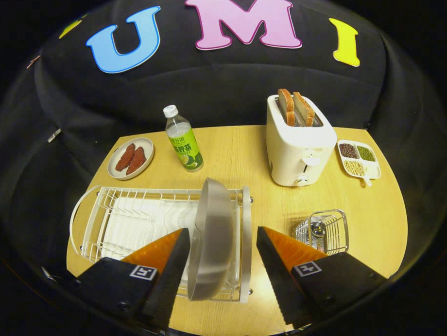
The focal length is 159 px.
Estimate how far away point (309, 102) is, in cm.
33.3
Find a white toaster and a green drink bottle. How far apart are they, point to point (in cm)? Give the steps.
White toaster: at (299, 146), depth ≈ 25.6 cm
Green drink bottle: at (182, 140), depth ≈ 34.7 cm
Difference in the image plane ≈ 22.8 cm
Depth difference = 34.7 - 25.6 = 9.1 cm
Straight-line distance = sqrt(difference in the image plane^2 + depth difference^2) = sqrt(22.8^2 + 9.1^2) = 24.5 cm
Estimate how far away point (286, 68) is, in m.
0.409
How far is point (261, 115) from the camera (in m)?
0.577
